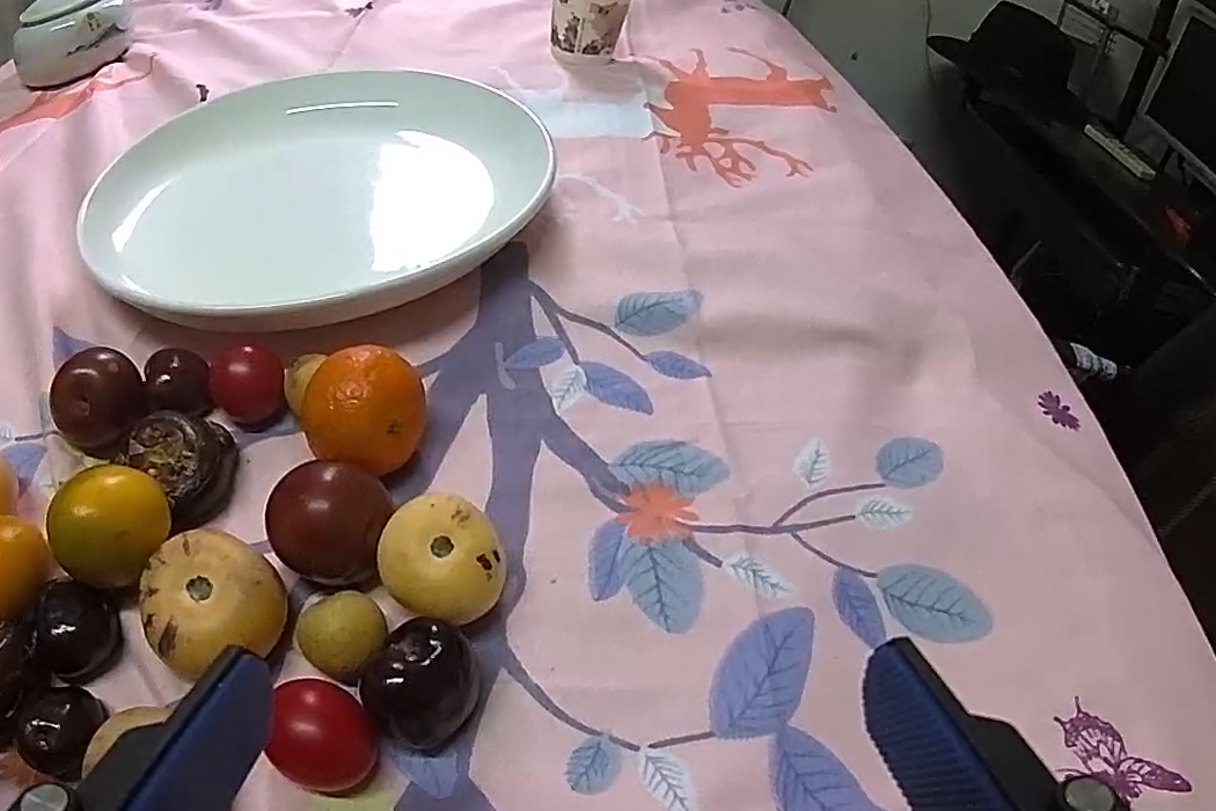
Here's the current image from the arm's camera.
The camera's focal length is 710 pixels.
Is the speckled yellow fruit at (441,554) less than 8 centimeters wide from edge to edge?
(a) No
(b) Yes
b
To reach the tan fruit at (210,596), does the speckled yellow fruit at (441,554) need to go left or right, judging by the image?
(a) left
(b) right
a
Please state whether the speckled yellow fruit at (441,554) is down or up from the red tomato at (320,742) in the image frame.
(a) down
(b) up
b
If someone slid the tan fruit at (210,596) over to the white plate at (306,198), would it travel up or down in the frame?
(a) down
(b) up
b
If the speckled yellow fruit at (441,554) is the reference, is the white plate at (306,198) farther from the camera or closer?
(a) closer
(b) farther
b
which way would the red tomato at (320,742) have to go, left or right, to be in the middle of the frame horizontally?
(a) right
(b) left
a
